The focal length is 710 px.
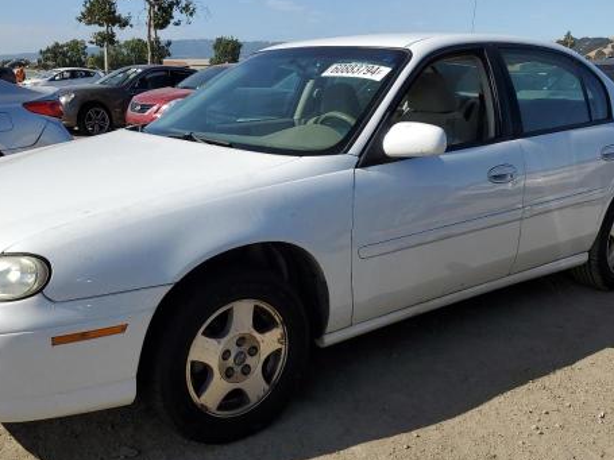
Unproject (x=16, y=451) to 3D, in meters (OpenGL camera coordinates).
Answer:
(-1.13, -0.87, -2.72)

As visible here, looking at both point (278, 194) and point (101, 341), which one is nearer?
point (101, 341)

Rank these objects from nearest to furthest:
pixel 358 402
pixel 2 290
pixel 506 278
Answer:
pixel 2 290, pixel 358 402, pixel 506 278

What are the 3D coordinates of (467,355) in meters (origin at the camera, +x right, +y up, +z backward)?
(0.83, -0.65, -3.73)

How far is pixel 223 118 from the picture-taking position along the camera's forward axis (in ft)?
11.9

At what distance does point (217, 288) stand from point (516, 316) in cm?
229

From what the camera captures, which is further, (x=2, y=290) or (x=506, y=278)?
(x=506, y=278)

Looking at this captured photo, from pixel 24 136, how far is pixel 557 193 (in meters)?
4.15

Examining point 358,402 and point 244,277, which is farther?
point 358,402

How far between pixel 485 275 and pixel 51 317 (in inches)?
89.7

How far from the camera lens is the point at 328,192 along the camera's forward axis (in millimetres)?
2940

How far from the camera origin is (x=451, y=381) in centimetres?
344

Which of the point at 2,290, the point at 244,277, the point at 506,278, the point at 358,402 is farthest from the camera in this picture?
the point at 506,278

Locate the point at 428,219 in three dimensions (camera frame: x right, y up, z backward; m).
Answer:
(0.55, 0.05, -3.28)

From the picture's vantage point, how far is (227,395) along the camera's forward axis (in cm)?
283

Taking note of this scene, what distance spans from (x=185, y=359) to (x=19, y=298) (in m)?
0.64

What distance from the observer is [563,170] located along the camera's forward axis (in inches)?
157

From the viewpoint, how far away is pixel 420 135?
3.03 metres

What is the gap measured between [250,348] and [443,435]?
0.88m

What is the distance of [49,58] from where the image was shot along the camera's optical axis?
46279 millimetres

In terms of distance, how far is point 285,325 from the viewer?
9.48 feet

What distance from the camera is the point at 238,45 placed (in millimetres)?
45671

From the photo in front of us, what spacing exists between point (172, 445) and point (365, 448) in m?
0.77
